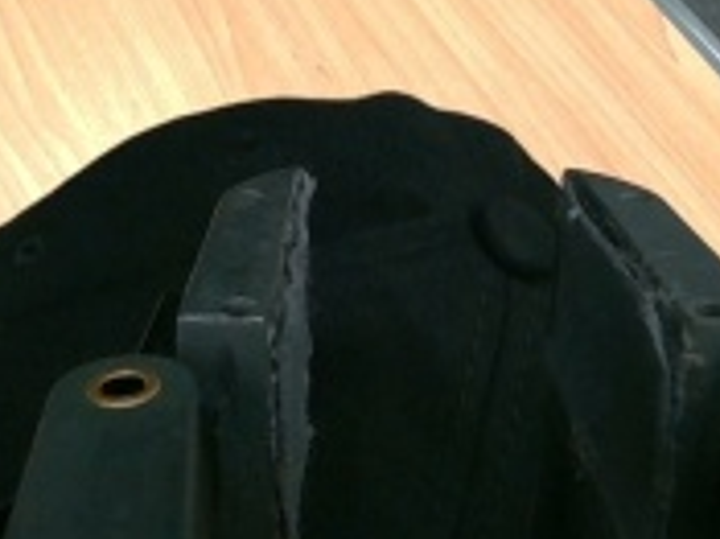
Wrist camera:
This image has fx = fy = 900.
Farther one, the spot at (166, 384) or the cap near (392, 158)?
the cap near (392, 158)

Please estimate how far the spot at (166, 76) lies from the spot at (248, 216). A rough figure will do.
roughly 39 centimetres

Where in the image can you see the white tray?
I can't answer that: there isn't a white tray in the photo.

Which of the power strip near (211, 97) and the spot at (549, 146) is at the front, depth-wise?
I can't tell, because I don't see any power strip.

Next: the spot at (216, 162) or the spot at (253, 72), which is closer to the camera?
the spot at (216, 162)

